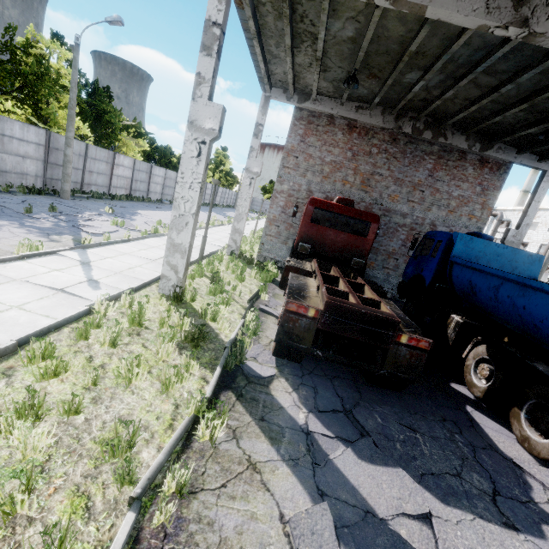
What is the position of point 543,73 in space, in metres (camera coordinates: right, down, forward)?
(7.47, -5.59, 7.63)

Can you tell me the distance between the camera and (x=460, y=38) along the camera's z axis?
6867 mm

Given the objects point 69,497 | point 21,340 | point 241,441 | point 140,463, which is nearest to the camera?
point 69,497

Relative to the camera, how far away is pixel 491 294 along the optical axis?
7.04 metres

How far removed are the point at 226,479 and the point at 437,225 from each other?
14.6m

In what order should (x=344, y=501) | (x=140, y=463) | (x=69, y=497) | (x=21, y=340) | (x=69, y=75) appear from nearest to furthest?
(x=69, y=497)
(x=140, y=463)
(x=344, y=501)
(x=21, y=340)
(x=69, y=75)

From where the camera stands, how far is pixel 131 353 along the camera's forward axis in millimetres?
4715

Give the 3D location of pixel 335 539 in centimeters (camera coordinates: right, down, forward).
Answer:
(61, 266, 275)

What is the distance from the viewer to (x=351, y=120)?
12.6 m

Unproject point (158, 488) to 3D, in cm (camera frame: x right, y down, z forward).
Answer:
(-119, 219, 281)

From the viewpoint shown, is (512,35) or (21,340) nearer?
(21,340)

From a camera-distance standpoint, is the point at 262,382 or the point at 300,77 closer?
the point at 262,382

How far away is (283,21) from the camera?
7.96 metres

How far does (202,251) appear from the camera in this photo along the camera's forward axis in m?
10.2

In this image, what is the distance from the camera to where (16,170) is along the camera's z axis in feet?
51.0

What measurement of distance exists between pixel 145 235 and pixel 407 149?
13096 millimetres

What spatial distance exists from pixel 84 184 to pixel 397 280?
22666 mm

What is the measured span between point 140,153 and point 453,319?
37044 mm

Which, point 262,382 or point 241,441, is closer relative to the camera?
point 241,441

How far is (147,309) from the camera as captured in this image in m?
6.04

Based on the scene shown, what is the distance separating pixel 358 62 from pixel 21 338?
1107cm

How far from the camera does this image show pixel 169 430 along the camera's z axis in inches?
137

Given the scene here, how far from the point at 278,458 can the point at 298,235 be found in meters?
8.14
